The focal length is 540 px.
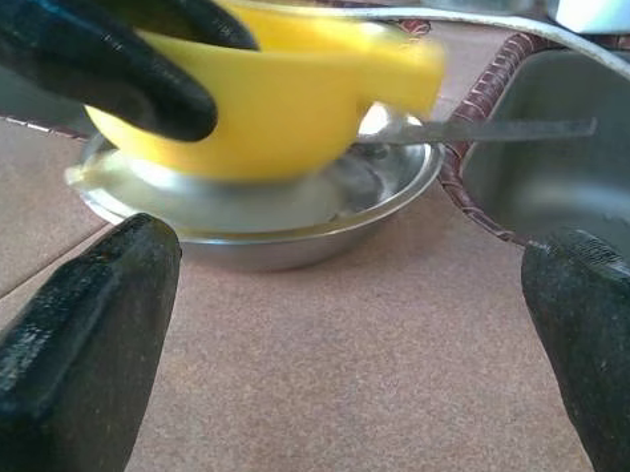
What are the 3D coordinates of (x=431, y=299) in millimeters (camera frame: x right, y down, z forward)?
(41, 22, 189)

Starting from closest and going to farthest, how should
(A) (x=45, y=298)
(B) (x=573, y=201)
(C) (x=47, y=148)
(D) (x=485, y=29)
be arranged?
1. (A) (x=45, y=298)
2. (C) (x=47, y=148)
3. (D) (x=485, y=29)
4. (B) (x=573, y=201)

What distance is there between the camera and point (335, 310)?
186 mm

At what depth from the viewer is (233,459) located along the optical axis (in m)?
0.143

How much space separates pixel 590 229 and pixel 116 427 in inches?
19.36

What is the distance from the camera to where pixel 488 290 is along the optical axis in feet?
0.628

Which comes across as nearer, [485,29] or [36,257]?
[36,257]

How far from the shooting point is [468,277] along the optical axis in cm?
19.8

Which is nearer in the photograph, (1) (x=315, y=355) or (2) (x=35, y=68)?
(2) (x=35, y=68)

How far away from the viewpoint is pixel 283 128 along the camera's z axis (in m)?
0.157

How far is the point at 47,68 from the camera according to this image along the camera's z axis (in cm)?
12.3

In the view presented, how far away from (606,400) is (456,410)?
82 millimetres

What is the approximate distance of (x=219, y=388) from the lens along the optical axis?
0.528ft

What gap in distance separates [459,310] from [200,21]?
0.126 m

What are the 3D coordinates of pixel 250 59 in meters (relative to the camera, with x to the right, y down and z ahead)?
(-0.018, -0.048, 0.144)

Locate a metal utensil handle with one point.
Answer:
(492, 132)

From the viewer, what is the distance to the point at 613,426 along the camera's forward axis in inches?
2.92

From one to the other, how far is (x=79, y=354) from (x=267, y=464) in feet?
0.304
